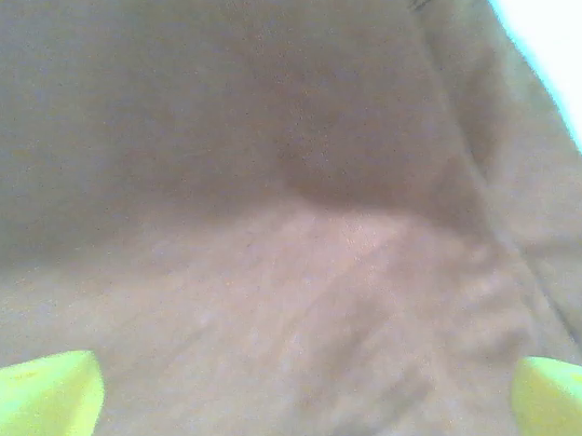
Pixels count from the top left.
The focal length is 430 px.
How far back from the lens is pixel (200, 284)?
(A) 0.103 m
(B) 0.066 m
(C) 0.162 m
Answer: (C)
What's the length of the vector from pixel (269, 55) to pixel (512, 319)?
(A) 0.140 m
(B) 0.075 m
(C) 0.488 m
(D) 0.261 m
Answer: (A)
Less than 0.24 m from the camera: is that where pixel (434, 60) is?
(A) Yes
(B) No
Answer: (A)
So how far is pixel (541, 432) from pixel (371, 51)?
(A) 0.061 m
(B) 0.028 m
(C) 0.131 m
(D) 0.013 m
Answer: (C)
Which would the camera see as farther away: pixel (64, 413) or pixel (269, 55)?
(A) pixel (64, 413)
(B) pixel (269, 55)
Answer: (B)
